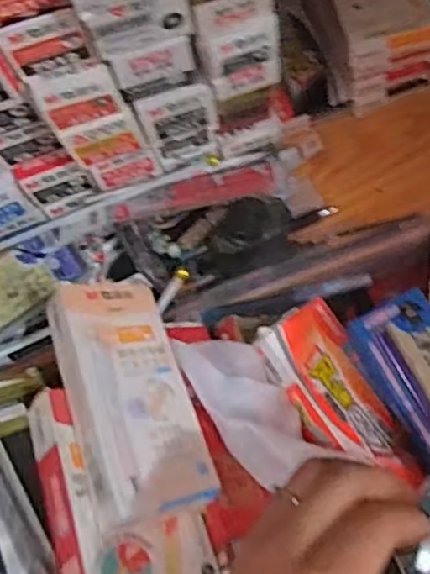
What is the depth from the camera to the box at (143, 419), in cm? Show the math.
Opposite edges: (97, 283), (164, 513)
Real size parallel to the image plane ≈ 14.9 cm
Size in the image = sqrt((164 - 97)^2 + (513 - 283)^2) = 240 px
Focal length ≈ 630 px
Depth = focal length * real size / size in the image = 630 * 14.9 / 240 = 39.1 cm
